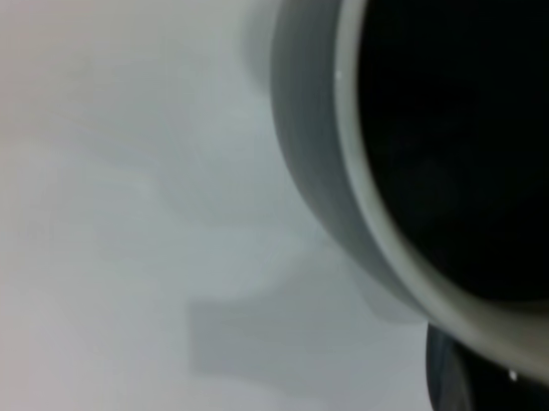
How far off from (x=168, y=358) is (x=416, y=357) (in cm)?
7.6

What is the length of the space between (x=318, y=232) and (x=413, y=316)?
0.129 feet

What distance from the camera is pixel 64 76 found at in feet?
0.554

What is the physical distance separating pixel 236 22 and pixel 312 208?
0.055 metres

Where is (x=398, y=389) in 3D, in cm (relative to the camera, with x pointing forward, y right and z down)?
(18.8, 3.9, 5.7)

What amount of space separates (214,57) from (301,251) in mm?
60

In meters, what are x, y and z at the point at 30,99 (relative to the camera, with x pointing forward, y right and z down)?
(0.170, -0.067, -0.029)

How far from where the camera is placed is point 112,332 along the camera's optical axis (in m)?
0.182

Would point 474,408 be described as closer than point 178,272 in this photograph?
Yes

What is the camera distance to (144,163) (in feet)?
0.570

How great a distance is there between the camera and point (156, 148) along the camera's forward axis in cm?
17.3

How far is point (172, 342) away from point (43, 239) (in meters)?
0.048

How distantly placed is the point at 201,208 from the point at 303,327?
0.156ft

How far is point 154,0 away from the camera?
6.53 inches

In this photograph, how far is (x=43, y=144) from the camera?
17.2cm

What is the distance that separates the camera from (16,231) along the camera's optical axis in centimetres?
17.6

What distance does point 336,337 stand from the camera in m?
0.185

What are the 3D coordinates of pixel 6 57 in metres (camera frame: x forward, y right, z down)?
(0.168, -0.072, -0.040)

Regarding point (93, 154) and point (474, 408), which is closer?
point (474, 408)

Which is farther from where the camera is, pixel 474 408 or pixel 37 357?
pixel 37 357

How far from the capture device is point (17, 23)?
0.545 ft
